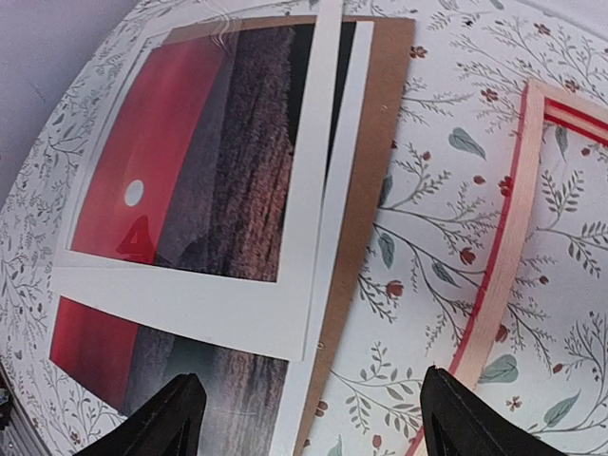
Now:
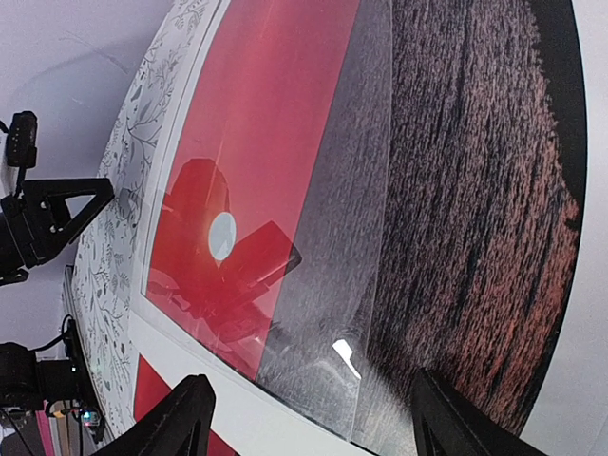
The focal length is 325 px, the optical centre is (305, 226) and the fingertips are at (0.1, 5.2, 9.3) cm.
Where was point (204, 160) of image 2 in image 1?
[123, 154]
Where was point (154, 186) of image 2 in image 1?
[82, 176]
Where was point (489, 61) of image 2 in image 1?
[266, 100]
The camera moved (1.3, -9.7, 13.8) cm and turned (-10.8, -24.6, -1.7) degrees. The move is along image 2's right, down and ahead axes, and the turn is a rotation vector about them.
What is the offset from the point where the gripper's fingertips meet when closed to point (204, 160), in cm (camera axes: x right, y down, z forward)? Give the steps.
Same point in image 1: (123, 154)
Lens distortion: too large to triangulate
Depth by eye ~ 19.6 cm
Right of the camera ~ -6.4 cm
Down from the camera ~ -4.2 cm
From the fingertips = (right, down, depth) - fingertips = (-6.4, -4.2, 19.6) - (0.1, 5.2, 9.3) = (-6.5, -9.4, 10.3) cm
If I closed now, would that point be between the fingertips? no
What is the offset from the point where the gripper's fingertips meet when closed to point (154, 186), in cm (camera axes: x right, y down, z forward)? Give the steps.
Same point in image 1: (82, 176)
Lens distortion: too large to triangulate
Depth by eye ~ 24.4 cm
Right of the camera ~ -12.4 cm
Down from the camera ~ -3.2 cm
From the fingertips = (right, down, depth) - fingertips = (-12.4, -3.2, 24.4) - (0.1, 5.2, 9.3) = (-12.5, -8.4, 15.1) cm
If I closed now, would that point be between the fingertips? no
